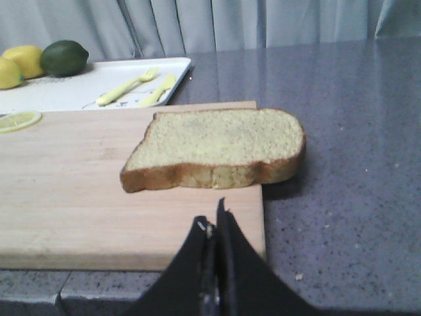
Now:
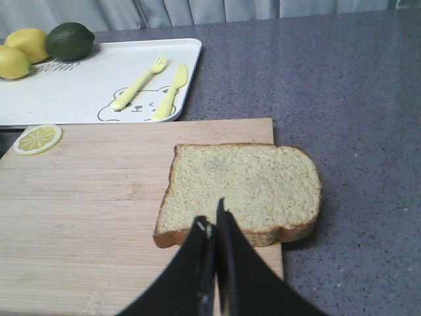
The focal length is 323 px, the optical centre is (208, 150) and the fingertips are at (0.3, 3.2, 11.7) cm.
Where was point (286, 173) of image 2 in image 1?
[268, 126]
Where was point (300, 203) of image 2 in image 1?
[281, 145]
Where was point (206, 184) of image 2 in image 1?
[183, 136]
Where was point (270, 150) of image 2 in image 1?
[251, 112]
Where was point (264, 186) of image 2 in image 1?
[244, 135]
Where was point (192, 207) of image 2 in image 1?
[166, 152]
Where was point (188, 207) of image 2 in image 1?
[162, 151]
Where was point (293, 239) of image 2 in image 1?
[274, 180]
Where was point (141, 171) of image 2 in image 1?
[118, 139]
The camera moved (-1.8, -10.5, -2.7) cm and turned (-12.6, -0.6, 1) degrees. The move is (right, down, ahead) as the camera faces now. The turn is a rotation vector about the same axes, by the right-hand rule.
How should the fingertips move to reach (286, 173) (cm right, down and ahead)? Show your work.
In image 1: (268, 126)
Lens distortion: small
With the camera's turn undone = (268, 126) rotated by (12.6, 0.6, -1) degrees = (273, 51)
Shift in y = 51 - 173 = -122 px
Pixels from centre = 51 - 150 = -99 px
Depth = (focal length × move down - pixels from centre × move ahead) / shift = (323 × (-10.5) - (-99) × (-2.7)) / (-122) = (-3391.5 - 267.3) / (-122) = -3658.8 / (-122) = 30.0 cm
Right of the camera = (x - centre x) × depth / focal length = (286 - 208) × 30.0 / 323 = 7.2 cm
Down from the camera = (y - centre y) × depth / focal length = (173 - 150) × 30.0 / 323 = 2.1 cm
Offset = (right, down, depth) - fingertips = (7.2, 2.1, 30.0) - (0.3, 3.2, 11.7) = (6.9, -1.1, 18.3) cm
Would the fingertips close on that exact spot? no
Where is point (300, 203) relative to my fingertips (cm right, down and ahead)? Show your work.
In image 1: (281, 145)
Lens distortion: small
With the camera's turn undone = (281, 145) rotated by (12.6, 0.6, -1) degrees = (286, 71)
Shift in y = 71 - 203 = -132 px
Pixels from centre = 71 - 150 = -79 px
Depth = (focal length × move down - pixels from centre × move ahead) / shift = (323 × (-10.5) - (-79) × (-2.7)) / (-132) = (-3391.5 - 213.3) / (-132) = -3604.8 / (-132) = 27.3 cm
Right of the camera = (x - centre x) × depth / focal length = (300 - 208) × 27.3 / 323 = 7.8 cm
Down from the camera = (y - centre y) × depth / focal length = (203 - 150) × 27.3 / 323 = 4.5 cm
Offset = (right, down, depth) - fingertips = (7.8, 4.5, 27.3) - (0.3, 3.2, 11.7) = (7.5, 1.3, 15.6) cm
Would the fingertips close on that exact spot? no
